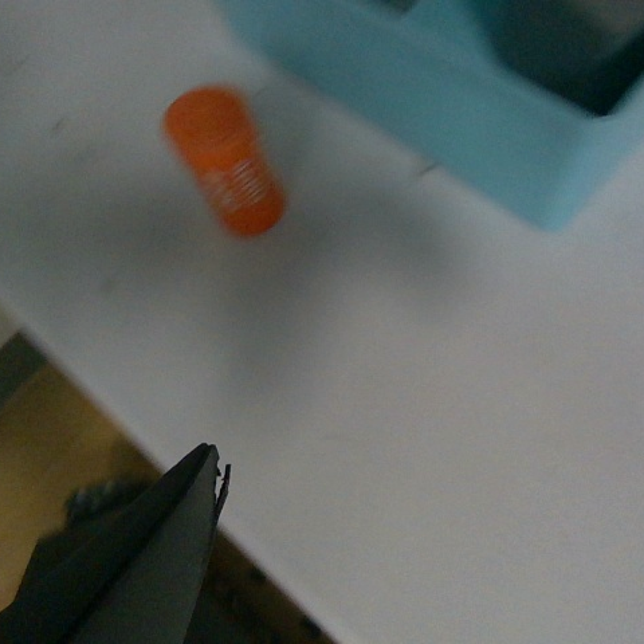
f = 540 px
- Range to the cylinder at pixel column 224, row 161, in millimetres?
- Its depth is about 283 mm.
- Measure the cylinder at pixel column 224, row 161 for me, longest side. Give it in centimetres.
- I'd say 9.3 cm.
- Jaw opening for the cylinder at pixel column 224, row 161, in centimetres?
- Looks like 4.0 cm.
